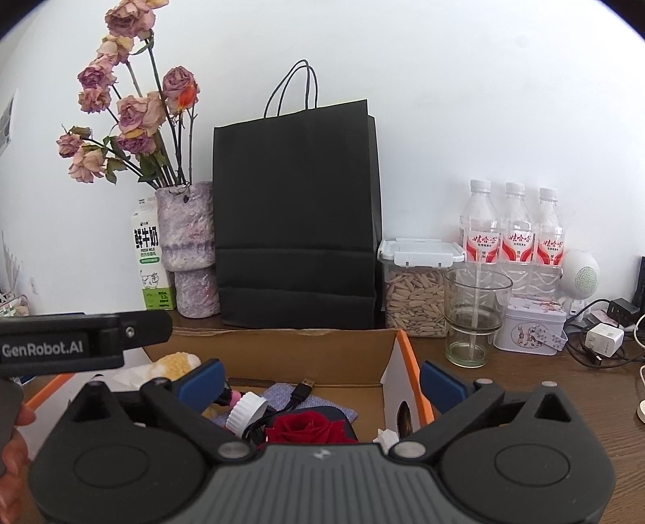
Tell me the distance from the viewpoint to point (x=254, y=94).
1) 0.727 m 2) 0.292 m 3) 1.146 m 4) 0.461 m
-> 4)
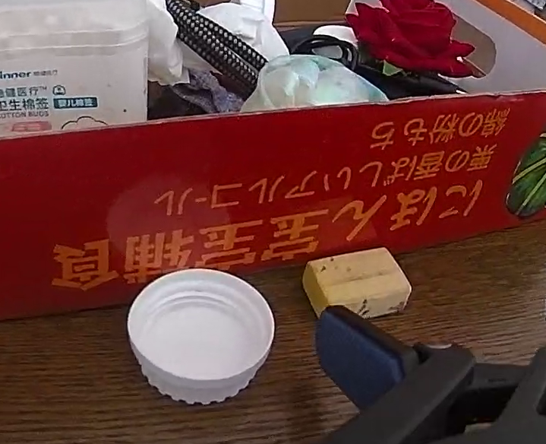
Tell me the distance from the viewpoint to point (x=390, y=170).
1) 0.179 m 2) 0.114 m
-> 1)
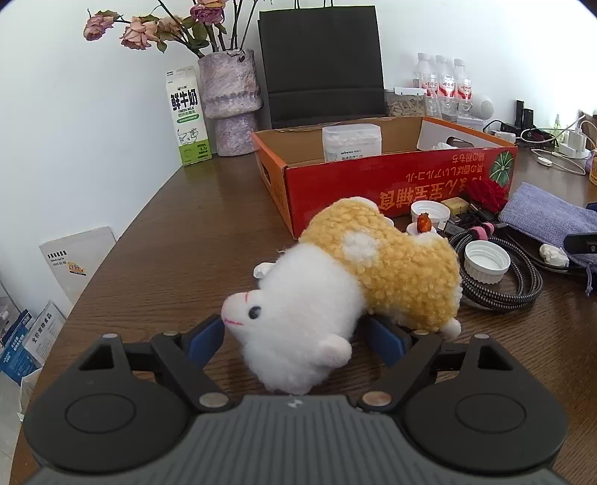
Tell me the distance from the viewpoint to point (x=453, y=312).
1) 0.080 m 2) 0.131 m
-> 2)
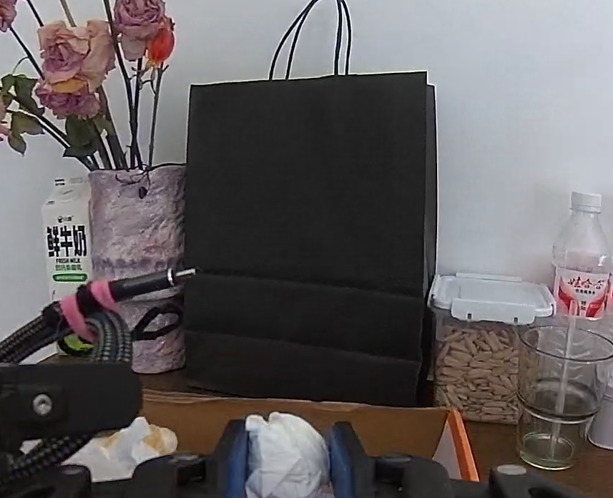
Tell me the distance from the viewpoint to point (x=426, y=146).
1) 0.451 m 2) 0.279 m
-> 1)
